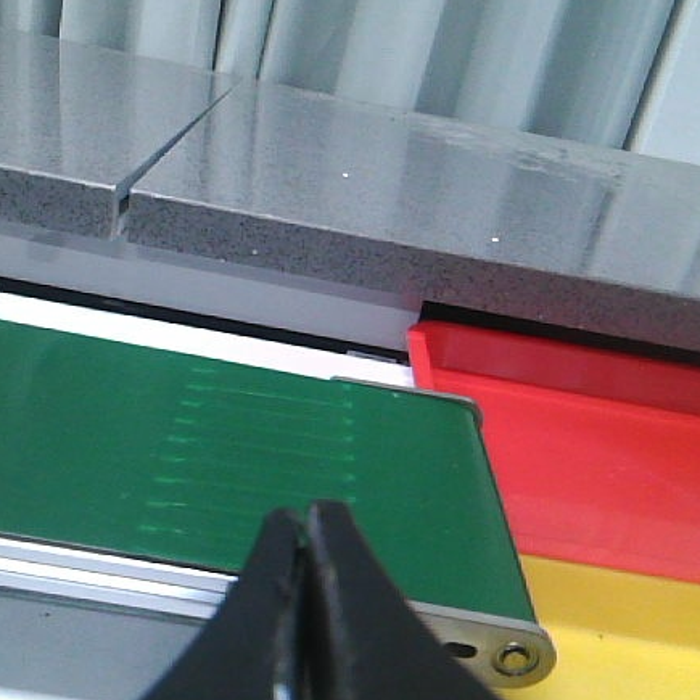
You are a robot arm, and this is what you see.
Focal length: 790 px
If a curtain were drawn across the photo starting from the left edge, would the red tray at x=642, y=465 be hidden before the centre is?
no

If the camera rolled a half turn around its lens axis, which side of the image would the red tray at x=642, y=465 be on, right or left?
left

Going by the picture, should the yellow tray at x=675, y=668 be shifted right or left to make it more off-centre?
right

